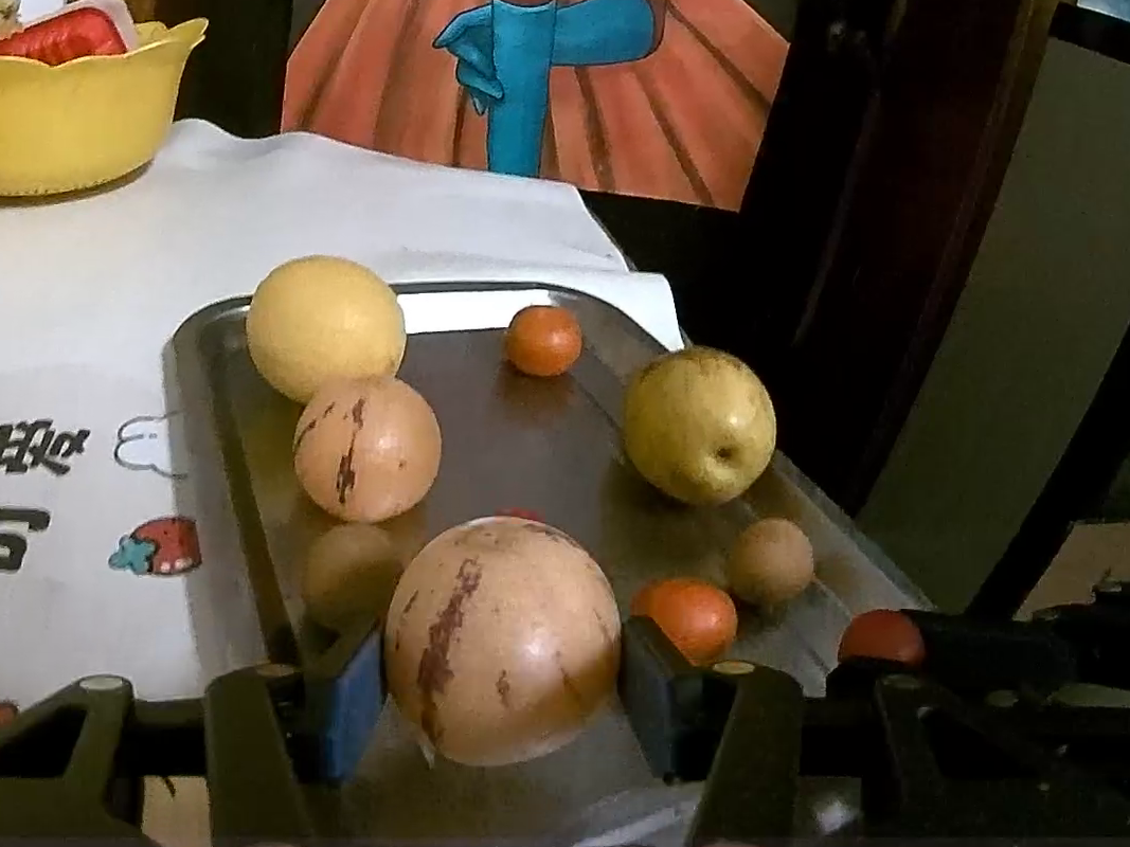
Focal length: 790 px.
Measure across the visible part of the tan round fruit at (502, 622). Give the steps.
Physical span: about 4.7 cm
Endpoints: (502, 517), (502, 763)
Span in the image = 763 - 517 = 246 px
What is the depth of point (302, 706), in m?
0.102
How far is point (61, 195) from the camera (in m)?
0.435
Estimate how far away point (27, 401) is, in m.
0.259
